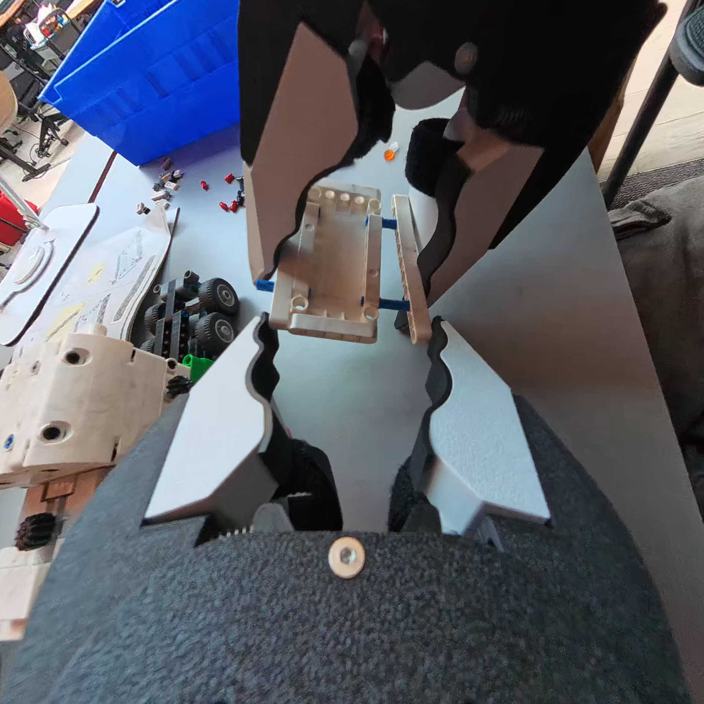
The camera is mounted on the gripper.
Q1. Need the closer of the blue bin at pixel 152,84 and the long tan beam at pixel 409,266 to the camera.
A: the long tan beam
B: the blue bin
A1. A

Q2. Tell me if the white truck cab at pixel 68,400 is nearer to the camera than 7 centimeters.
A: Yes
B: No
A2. B

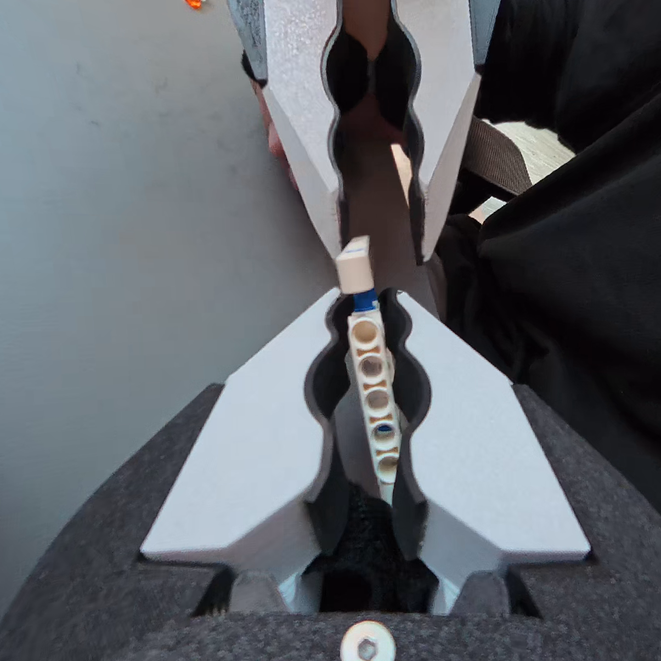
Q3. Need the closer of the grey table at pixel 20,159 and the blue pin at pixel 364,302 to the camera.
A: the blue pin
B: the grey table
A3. A

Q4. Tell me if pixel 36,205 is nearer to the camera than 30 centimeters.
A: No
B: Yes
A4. B

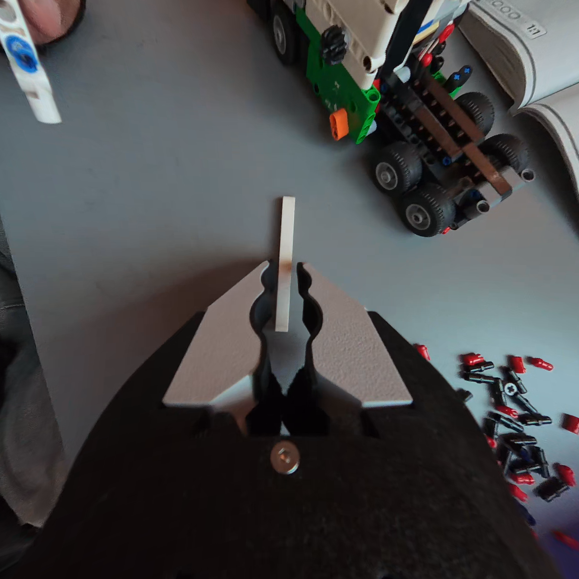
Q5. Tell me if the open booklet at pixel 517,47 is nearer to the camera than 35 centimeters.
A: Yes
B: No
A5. A

